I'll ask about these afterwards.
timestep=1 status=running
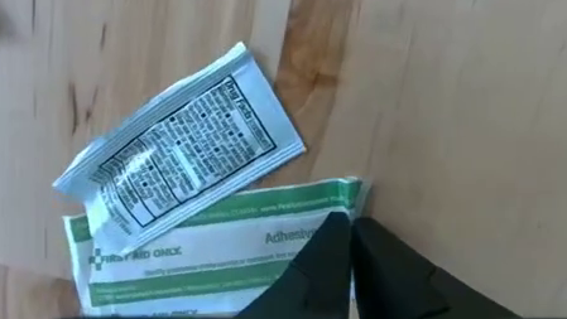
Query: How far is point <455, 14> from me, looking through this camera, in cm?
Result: 8.8 cm.
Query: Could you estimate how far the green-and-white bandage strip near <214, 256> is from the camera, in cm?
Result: 10.6 cm.
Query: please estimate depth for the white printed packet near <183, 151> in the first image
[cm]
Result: 10.2 cm.
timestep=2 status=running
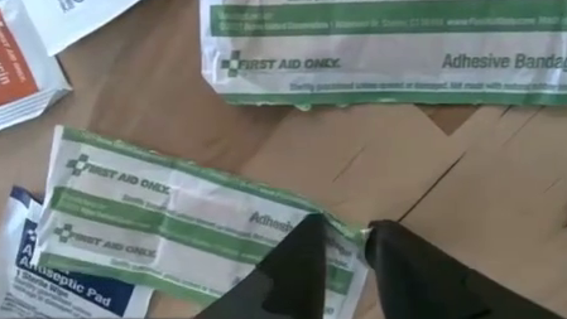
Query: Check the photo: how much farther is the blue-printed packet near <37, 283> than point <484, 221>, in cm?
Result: 4.2 cm.
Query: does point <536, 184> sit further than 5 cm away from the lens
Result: Yes.
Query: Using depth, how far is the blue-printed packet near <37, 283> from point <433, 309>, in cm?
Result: 10.2 cm.
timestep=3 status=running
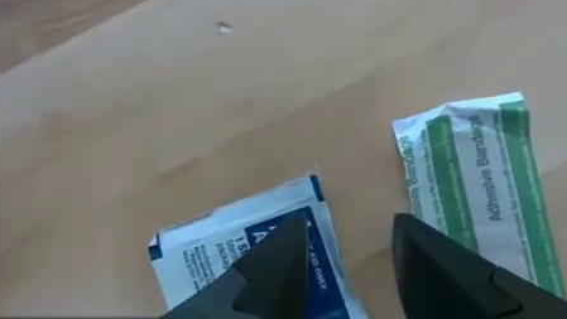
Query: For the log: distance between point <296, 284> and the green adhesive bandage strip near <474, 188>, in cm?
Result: 5.5 cm.
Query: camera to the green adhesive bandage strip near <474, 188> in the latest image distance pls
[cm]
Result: 10.5 cm.
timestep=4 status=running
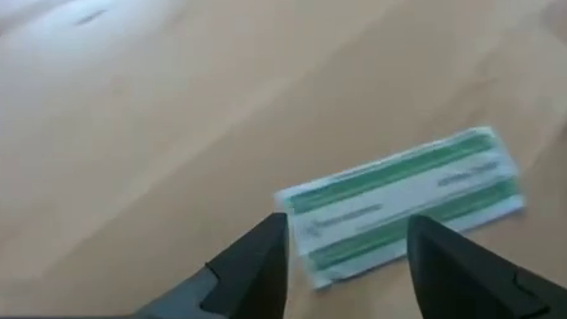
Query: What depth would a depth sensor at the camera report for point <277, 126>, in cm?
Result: 15.5 cm.
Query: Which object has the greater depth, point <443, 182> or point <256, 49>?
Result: Point <256, 49>.
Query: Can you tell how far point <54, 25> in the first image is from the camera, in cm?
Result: 10.2 cm.
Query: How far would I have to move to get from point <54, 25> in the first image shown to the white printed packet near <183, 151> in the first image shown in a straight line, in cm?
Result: 4.3 cm.
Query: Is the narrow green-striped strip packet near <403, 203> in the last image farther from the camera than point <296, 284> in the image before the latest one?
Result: Yes.
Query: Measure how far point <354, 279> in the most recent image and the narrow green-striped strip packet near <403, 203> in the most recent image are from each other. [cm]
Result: 3.3 cm.
